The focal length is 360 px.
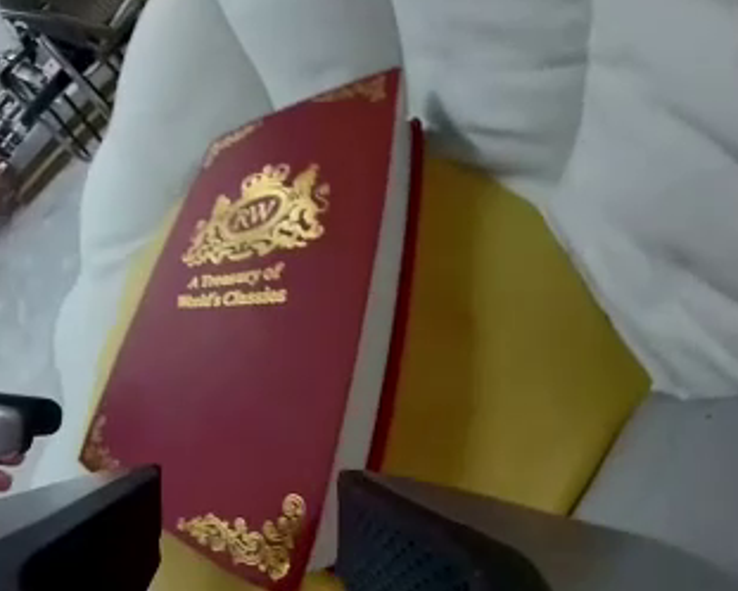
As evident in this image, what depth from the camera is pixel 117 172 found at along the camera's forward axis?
32.4cm

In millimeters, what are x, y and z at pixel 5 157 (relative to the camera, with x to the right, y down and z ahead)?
(-2743, -1164, 1766)

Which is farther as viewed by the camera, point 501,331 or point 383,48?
point 383,48

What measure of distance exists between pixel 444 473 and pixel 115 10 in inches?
40.30

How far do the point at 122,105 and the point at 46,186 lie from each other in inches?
93.22

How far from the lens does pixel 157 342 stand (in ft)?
0.591

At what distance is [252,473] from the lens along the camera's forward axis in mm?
127

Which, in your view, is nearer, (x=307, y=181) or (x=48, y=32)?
(x=307, y=181)

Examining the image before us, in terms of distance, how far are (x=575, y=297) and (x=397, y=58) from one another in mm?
191

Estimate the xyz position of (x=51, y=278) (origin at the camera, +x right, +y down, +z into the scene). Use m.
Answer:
(-1.207, -0.071, 1.025)

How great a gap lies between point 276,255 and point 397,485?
0.122 metres

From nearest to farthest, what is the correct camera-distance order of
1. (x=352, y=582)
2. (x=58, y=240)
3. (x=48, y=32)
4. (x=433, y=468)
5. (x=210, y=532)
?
(x=352, y=582), (x=210, y=532), (x=433, y=468), (x=48, y=32), (x=58, y=240)

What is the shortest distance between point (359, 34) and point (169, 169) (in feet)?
0.734

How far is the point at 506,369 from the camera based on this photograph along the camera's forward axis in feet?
0.547

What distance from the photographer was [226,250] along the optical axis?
19.3 cm

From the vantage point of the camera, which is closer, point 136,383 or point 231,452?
point 231,452

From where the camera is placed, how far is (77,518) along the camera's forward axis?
0.046 meters

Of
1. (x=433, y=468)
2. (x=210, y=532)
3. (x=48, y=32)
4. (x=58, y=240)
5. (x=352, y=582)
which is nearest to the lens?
(x=352, y=582)

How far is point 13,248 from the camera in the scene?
4.877 ft

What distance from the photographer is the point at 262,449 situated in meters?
0.131

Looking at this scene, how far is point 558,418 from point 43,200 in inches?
102.03

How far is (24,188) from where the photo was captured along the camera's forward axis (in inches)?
70.33

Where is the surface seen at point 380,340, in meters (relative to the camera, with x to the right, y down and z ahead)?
(0.005, 0.018, 0.150)
